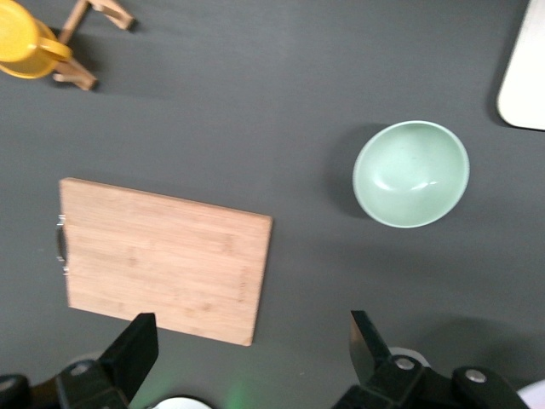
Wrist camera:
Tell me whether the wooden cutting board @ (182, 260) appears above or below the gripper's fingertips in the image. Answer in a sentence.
In the image, the wooden cutting board @ (182, 260) is above the gripper's fingertips.
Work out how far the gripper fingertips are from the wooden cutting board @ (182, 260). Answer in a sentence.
Distance from the claw tips to the wooden cutting board is estimated at 0.384 m.
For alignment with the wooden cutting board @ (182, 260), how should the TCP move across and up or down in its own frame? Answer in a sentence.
The alignment correction needed for the wooden cutting board @ (182, 260) in the gripper's frame is 0.137 m left and 0.052 m down.
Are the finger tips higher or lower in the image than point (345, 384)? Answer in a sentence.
In the image, the finger tips appear higher than point (345, 384).
